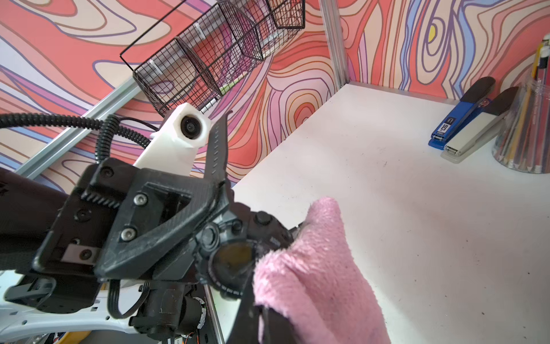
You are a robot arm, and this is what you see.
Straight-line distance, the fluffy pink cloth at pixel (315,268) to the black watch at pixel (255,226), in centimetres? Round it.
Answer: 3 centimetres
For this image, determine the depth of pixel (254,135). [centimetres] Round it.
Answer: 68 centimetres
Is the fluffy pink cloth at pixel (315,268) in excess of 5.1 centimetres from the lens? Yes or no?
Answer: Yes
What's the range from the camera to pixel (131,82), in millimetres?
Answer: 433 millimetres
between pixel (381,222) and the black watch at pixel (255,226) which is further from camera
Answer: Pixel (381,222)
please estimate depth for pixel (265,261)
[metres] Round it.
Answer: 0.08 metres
